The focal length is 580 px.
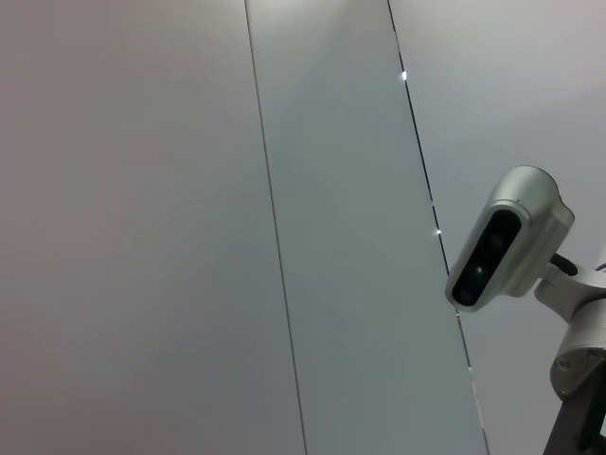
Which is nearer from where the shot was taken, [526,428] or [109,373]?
[109,373]

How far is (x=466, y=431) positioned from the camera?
2.834ft

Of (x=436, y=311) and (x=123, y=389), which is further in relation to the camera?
(x=436, y=311)

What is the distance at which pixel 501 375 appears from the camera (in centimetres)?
90.1

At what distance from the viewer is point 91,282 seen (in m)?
0.486

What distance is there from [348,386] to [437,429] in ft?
0.649

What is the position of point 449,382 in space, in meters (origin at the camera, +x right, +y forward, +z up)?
(0.229, 0.871, -0.229)

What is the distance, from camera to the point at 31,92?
1.625 feet

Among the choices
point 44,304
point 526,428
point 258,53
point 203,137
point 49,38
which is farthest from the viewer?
point 526,428

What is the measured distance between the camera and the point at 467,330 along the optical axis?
938 millimetres

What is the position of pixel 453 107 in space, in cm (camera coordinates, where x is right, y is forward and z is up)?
(25.2, 93.7, 19.8)

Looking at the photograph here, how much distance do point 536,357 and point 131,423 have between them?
2.082ft

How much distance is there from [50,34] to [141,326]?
0.276 m

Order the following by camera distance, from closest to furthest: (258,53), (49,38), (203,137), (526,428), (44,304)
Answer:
1. (44,304)
2. (49,38)
3. (203,137)
4. (258,53)
5. (526,428)

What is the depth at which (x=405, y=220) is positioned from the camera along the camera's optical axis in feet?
2.943

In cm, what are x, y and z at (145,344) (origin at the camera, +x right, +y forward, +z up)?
(-13.2, 50.6, -10.0)

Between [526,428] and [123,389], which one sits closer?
[123,389]

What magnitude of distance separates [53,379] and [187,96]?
0.329m

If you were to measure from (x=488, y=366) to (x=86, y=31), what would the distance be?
0.736 metres

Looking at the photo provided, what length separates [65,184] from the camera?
1.623 ft

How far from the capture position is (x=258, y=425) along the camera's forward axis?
0.575 metres

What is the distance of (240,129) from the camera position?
2.236 feet
